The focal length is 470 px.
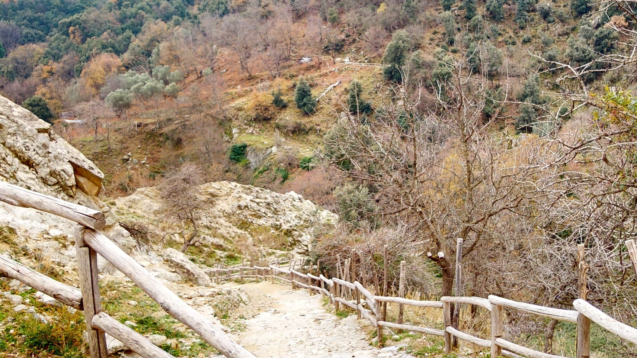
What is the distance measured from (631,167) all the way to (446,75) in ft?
63.8

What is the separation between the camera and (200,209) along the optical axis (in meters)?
24.3

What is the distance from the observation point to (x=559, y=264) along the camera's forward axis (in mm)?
7557

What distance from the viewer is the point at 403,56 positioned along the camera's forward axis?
3586 cm

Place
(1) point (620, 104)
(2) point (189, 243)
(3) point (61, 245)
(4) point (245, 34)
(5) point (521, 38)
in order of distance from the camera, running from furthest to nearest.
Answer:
(4) point (245, 34), (5) point (521, 38), (2) point (189, 243), (3) point (61, 245), (1) point (620, 104)

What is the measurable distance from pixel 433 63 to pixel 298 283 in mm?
15664

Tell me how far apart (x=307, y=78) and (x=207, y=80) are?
30.1ft

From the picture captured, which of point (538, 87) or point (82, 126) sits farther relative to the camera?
point (82, 126)

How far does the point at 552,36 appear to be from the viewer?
3450cm

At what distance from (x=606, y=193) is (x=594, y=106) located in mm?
1028

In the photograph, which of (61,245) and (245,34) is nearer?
(61,245)

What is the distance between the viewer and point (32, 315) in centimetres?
406

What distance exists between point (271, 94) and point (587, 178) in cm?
3586

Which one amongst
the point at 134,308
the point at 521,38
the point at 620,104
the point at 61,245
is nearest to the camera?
the point at 620,104

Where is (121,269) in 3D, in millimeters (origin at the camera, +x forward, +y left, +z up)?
(2934, 1080, -539)

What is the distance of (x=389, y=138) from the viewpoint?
33.9 ft

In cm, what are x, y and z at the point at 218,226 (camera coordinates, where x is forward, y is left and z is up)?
(2440, 454, -246)

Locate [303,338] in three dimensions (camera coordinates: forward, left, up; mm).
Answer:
(10117, 189, -3459)

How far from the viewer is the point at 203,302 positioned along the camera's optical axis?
440 inches

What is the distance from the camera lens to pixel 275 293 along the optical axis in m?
18.2

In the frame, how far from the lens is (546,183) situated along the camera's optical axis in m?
5.39

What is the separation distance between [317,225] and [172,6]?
51240 mm

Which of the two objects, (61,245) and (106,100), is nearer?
(61,245)
